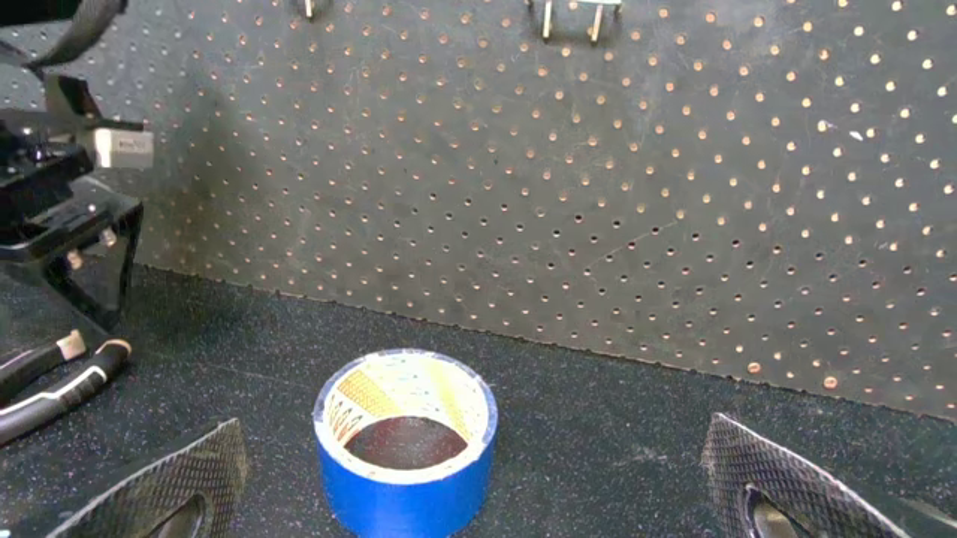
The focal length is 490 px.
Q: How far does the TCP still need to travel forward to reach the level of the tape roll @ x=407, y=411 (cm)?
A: Roughly 15.0 cm ahead of the tips.
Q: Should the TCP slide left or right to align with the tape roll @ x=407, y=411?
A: Going by the photo, left.
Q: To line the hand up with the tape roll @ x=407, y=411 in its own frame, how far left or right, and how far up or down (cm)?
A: Move 4.5 cm left and 14.3 cm down.
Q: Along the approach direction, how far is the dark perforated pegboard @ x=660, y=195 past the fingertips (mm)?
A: The dark perforated pegboard @ x=660, y=195 is 230 mm ahead.
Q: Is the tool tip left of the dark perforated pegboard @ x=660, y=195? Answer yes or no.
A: Yes
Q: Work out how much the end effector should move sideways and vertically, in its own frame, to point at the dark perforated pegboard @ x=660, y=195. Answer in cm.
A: Move 11.4 cm right and 3.1 cm down.
